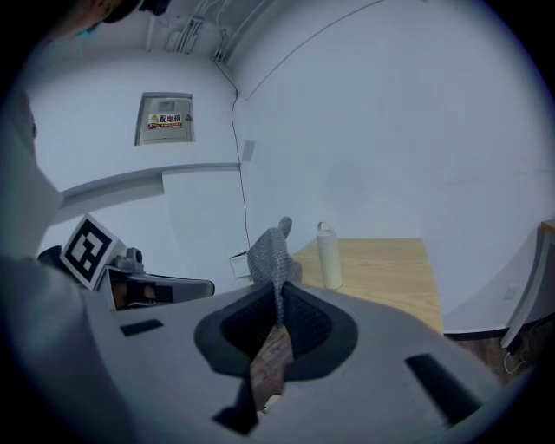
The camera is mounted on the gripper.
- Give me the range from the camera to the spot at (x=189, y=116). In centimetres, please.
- Approximately 83.1 cm.
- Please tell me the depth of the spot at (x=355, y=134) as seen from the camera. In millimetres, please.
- 535 mm.
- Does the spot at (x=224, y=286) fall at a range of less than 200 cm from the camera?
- Yes.
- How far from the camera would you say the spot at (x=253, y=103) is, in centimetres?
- It's 96.5 cm away.
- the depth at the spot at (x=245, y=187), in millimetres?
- 1197 mm or so.
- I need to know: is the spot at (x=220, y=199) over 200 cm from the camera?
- No.
